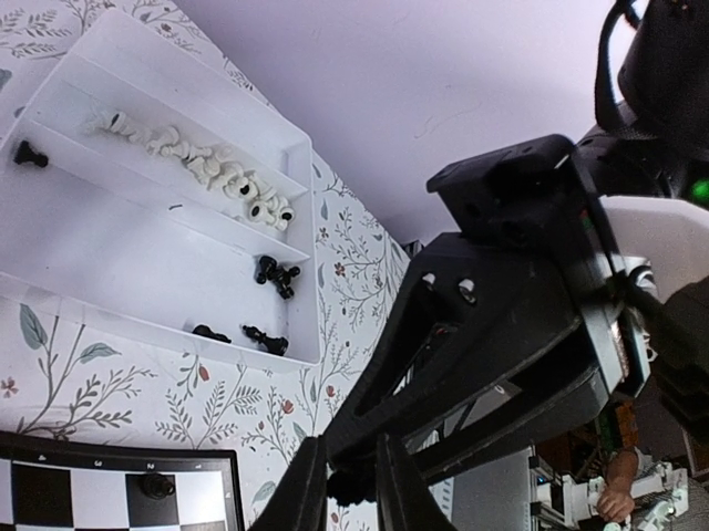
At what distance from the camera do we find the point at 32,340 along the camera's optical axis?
0.516 ft

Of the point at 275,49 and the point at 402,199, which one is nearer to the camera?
the point at 275,49

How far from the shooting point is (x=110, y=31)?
0.25 metres

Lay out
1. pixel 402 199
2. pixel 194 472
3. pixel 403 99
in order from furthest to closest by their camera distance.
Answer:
pixel 402 199 → pixel 403 99 → pixel 194 472

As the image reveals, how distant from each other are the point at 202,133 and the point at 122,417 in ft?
0.76

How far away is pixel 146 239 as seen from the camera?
9.63 inches

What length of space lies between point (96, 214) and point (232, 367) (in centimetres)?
14.8

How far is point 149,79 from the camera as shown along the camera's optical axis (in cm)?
29.3

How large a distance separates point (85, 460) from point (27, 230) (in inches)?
5.49

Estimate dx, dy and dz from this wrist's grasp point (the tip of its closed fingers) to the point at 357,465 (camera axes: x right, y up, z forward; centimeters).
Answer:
(0.1, -0.6, 0.2)

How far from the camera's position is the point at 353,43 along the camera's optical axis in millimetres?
432

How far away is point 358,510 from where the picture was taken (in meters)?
0.29

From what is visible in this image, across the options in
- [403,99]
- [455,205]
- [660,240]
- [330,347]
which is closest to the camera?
[660,240]

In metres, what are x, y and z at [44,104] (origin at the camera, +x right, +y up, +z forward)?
(-0.229, 0.117, 0.201)

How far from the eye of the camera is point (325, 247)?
421 mm

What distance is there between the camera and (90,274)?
0.20 meters

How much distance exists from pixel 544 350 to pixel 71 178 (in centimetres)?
28.3

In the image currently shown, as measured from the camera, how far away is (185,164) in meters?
0.30

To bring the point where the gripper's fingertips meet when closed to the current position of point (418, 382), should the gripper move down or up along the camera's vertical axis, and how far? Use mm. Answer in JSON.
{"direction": "up", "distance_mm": 20}

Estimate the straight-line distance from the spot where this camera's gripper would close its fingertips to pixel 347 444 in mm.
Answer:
4

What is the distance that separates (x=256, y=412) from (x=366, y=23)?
0.45 meters

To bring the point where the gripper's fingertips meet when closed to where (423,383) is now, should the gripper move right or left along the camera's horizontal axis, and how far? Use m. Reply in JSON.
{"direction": "right", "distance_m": 0.018}

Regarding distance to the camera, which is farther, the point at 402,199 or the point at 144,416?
the point at 402,199

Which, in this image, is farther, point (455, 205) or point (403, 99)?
point (403, 99)

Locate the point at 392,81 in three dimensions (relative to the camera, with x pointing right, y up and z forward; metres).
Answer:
(0.055, 0.237, 0.460)

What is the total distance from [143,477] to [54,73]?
0.27 metres

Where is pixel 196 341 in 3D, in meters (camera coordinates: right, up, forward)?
(-0.096, -0.050, 0.219)
